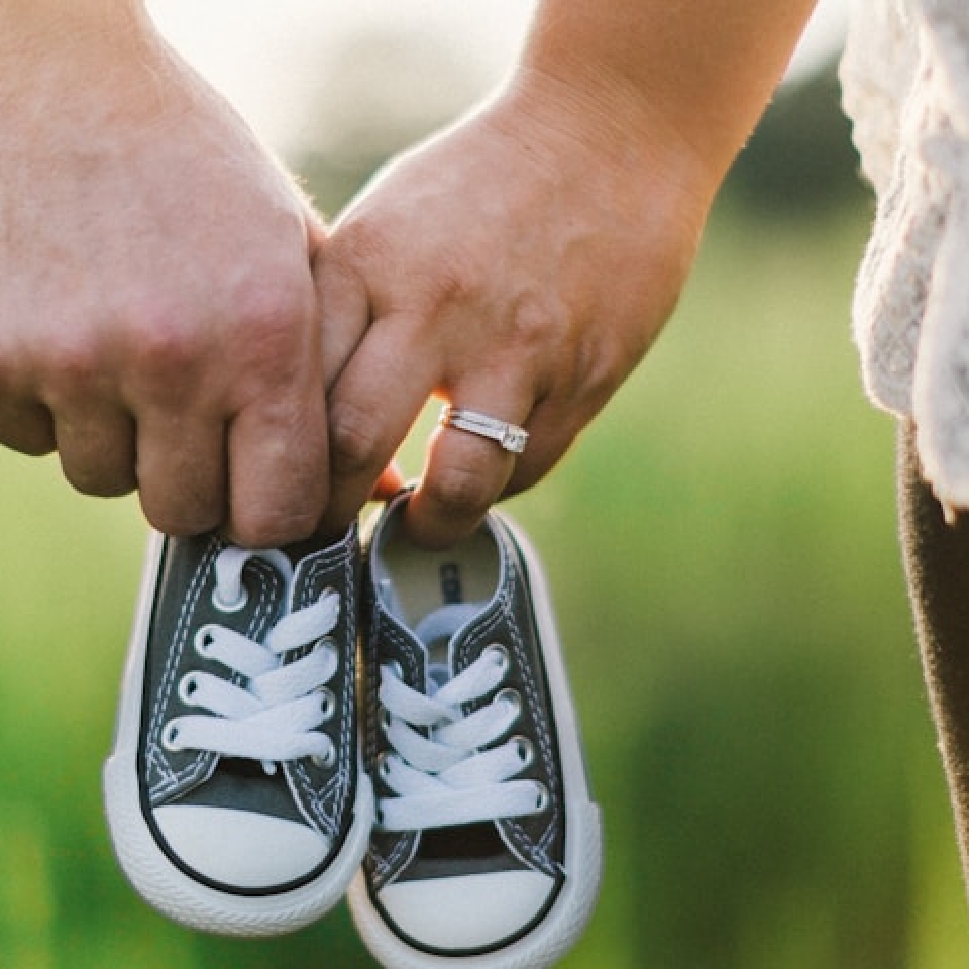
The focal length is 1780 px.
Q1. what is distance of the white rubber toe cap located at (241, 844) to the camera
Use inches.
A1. 15.9 inches

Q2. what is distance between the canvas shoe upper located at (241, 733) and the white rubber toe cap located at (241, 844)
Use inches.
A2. 1.1 inches

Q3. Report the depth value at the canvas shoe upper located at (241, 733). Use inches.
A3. 16.6 inches

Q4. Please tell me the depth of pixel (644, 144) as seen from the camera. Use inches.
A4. 17.2 inches

